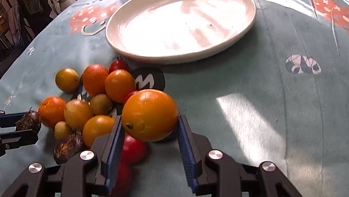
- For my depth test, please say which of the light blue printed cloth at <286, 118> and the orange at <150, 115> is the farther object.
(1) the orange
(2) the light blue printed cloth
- (2)
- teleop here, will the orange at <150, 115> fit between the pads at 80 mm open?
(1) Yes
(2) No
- (1)
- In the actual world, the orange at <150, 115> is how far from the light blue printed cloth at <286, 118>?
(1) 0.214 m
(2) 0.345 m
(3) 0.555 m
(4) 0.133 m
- (4)
